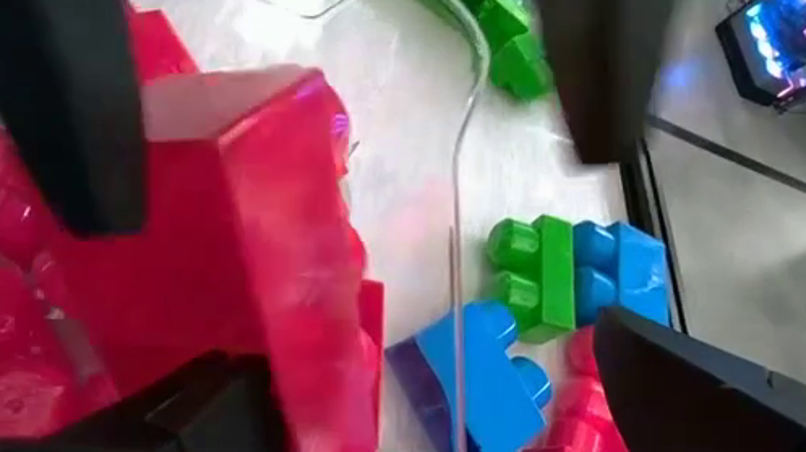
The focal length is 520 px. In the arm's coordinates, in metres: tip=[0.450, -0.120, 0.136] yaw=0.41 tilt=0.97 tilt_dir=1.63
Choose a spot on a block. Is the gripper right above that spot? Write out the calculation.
Block: at (240, 232)
Where the gripper would land: (277, 437)
Offset right in the image ≈ -0.047 m
Offset up in the image ≈ -0.001 m
Image right, in the arm's axes = (cos(yaw), sin(yaw)) = (cos(0.41), sin(0.41)) = (0.917, 0.399)
Image up, in the arm's axes = (-sin(yaw), cos(yaw)) = (-0.399, 0.917)
Move = offset right × image right + offset up × image up = -0.047 × (0.917, 0.399) + (-0.001) × (-0.399, 0.917) = (-0.043, -0.020) m
New position = tip + move = (0.450, -0.120) + (-0.043, -0.020) = (0.407, -0.140) m
Length of the move = √((-0.043)² + (-0.020)²) = 0.047 m
Lined up (within 0.02 m)? 0.047 ≥ 0.02, so no
